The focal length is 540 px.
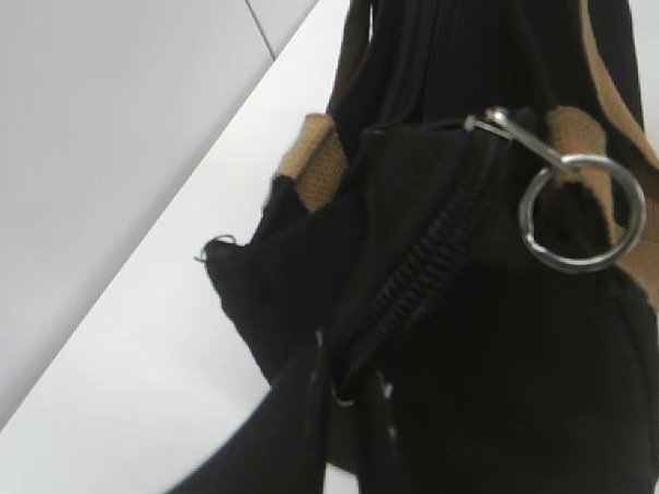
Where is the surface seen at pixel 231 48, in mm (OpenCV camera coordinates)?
(-76, -154, 415)

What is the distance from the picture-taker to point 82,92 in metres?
0.325

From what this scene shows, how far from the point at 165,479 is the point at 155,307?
11.6 cm

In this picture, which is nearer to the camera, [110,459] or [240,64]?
[110,459]

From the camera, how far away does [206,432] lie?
0.325 metres

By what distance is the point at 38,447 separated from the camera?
0.357 m

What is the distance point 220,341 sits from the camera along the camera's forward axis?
0.353 metres

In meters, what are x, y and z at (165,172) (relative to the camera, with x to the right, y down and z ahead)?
(-0.127, -0.058, 0.417)

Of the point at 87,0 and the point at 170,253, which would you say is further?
the point at 170,253

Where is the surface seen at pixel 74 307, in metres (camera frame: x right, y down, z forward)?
(-0.187, 0.044, 0.401)

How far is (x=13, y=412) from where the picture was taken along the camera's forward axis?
0.390m

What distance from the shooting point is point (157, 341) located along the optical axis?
1.211 feet

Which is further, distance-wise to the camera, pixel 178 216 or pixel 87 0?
pixel 178 216

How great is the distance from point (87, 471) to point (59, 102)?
0.222 m

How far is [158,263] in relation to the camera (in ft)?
1.315

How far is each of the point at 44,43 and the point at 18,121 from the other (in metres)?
0.045

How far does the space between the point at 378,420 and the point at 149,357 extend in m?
0.311

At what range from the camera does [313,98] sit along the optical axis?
16.76 inches

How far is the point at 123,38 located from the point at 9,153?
0.096m

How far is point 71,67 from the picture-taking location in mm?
311

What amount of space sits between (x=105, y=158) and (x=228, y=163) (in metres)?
0.093
